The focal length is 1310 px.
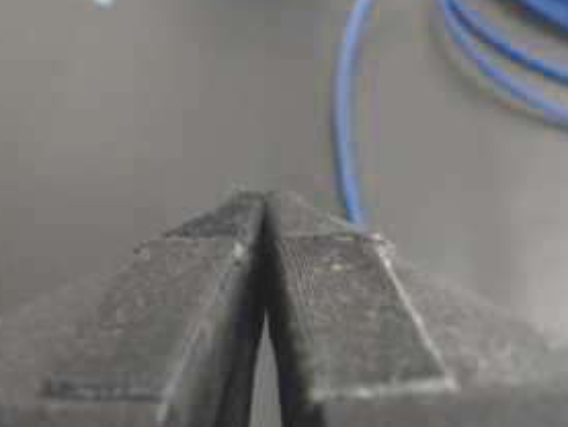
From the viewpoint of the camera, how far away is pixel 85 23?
53.1cm

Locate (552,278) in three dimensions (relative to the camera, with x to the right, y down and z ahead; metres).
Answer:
(0.092, 0.022, 0.449)

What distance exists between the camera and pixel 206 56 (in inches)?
20.25

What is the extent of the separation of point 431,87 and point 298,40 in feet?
0.19

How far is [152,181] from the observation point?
1.513ft

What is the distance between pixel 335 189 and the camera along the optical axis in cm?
46.4

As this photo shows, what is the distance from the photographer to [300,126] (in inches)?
19.08

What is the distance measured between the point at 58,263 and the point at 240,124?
91 millimetres

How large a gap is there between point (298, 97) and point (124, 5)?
0.09 meters

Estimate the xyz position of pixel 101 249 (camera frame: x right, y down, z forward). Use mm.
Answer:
(-62, 12, 442)

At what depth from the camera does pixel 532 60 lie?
0.51m

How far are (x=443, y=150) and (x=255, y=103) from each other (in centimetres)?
7.3

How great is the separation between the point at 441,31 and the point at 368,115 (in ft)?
0.22

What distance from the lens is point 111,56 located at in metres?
0.51

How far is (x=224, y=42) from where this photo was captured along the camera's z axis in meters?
0.52

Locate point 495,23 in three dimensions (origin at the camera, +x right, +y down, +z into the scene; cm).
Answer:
(8.6, -7.7, 53.0)

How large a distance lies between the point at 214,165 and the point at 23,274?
80 mm

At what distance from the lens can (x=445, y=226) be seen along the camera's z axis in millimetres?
462
